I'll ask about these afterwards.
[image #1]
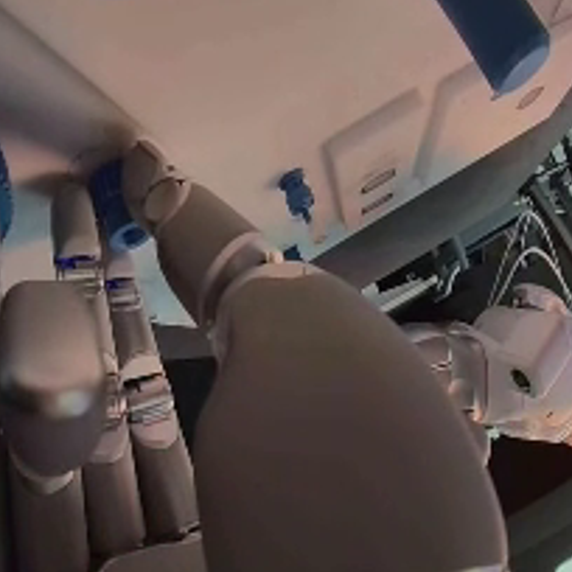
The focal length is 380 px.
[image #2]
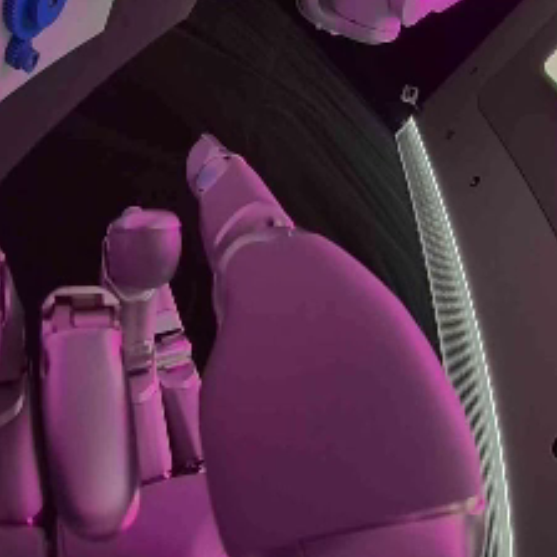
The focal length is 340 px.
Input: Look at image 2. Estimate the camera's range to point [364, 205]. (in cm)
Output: 180.5
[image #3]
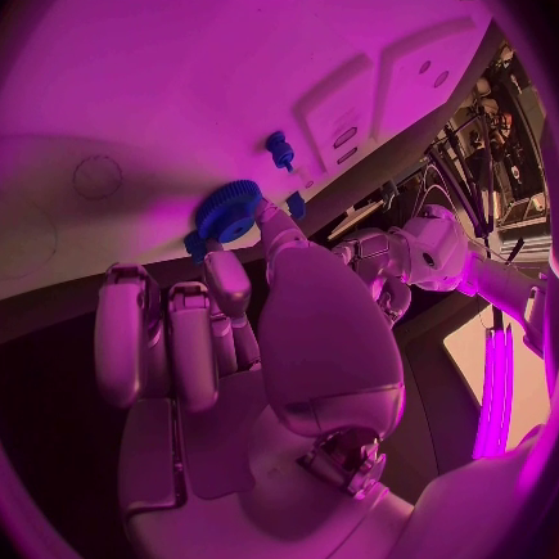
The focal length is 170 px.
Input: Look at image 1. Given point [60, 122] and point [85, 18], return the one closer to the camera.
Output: point [85, 18]
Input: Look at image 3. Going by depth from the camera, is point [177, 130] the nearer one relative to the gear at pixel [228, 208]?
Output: yes
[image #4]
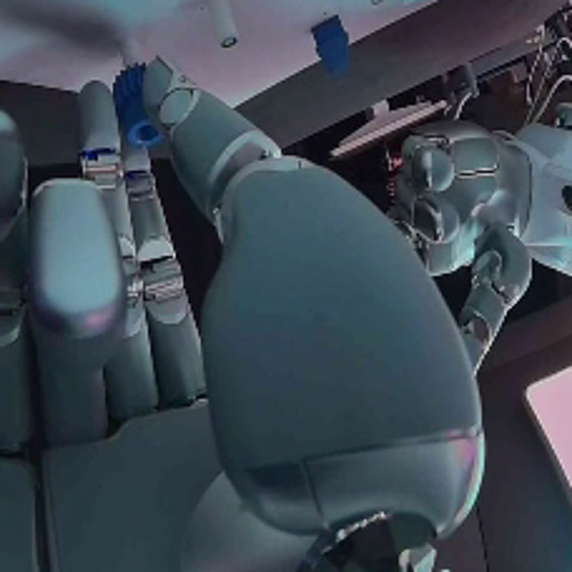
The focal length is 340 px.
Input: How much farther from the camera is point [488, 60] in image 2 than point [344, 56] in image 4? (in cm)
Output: 219.0
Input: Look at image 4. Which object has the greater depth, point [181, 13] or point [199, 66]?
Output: point [199, 66]
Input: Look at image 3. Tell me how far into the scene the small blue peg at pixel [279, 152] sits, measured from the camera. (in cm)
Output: 10.0
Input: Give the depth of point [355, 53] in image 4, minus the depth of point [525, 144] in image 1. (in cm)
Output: -11.6
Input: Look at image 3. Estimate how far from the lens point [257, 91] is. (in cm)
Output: 6.3
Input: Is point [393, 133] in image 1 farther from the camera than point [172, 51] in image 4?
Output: yes
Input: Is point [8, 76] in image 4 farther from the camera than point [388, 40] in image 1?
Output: no
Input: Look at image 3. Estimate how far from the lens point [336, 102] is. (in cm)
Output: 9.1
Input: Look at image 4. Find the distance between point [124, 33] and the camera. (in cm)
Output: 10.9
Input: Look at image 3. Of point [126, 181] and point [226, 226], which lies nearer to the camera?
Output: point [126, 181]
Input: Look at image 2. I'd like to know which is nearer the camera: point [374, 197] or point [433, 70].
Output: point [374, 197]
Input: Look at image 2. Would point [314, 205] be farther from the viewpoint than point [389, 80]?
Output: no
